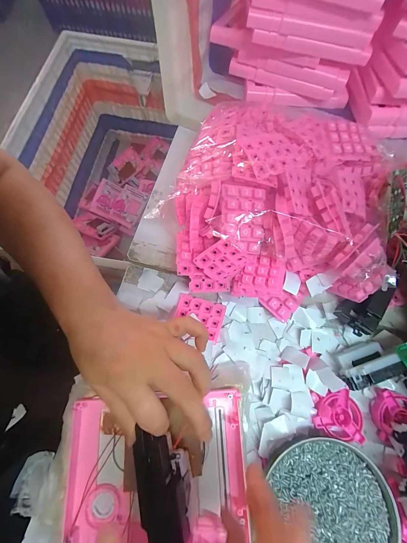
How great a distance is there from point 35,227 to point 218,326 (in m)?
0.230

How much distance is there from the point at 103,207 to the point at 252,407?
39.18 inches

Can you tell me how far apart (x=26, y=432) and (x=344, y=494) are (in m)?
0.371

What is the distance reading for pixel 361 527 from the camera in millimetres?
233

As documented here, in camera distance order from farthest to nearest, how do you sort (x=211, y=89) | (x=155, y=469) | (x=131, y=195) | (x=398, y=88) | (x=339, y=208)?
(x=131, y=195) → (x=211, y=89) → (x=398, y=88) → (x=339, y=208) → (x=155, y=469)

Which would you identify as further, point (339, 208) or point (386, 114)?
point (386, 114)

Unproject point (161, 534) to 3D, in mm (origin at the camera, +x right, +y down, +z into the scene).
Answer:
(-32, 205, 185)

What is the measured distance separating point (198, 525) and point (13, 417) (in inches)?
9.77

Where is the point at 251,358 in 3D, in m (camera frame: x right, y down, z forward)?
(0.058, 0.106, 0.289)

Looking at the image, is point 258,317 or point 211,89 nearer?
point 258,317

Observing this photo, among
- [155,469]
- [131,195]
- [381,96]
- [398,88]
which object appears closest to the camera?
[155,469]

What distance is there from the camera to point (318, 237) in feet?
0.853

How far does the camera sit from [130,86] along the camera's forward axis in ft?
3.201

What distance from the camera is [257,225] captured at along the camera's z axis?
0.876 ft

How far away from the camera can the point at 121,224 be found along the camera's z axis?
1030 mm

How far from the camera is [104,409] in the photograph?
24.7 centimetres

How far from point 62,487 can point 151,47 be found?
43.88 inches

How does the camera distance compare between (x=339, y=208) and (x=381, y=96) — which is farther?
(x=381, y=96)

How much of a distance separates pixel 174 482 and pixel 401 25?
556mm

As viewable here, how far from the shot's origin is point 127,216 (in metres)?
1.004

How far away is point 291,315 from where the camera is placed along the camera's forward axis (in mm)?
303

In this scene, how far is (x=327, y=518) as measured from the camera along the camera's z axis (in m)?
0.236

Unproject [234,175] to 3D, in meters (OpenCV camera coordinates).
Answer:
(0.033, -0.101, 0.255)
